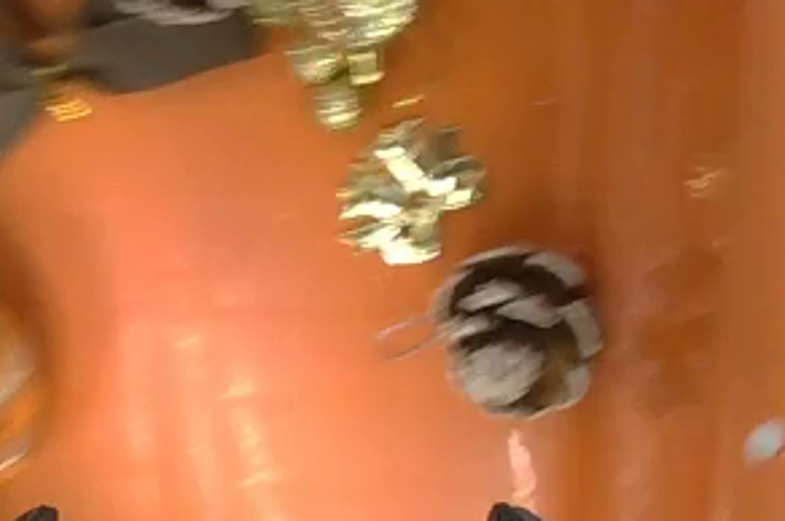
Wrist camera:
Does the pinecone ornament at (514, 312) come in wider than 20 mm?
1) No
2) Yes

2

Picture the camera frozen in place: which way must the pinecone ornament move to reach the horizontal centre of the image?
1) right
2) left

2

